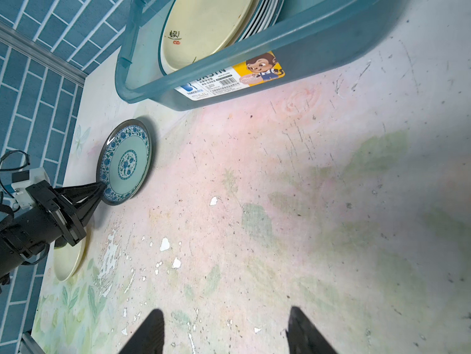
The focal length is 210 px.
the teal floral plate at pixel x=125, y=156 or the pale yellow plate at pixel x=203, y=24 nearest fingertips = pale yellow plate
